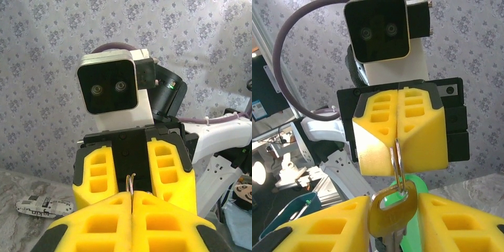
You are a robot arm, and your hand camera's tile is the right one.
Input: What's the straight-line gap from fingertip to the brass key at (388, 212)?
Output: 5 mm
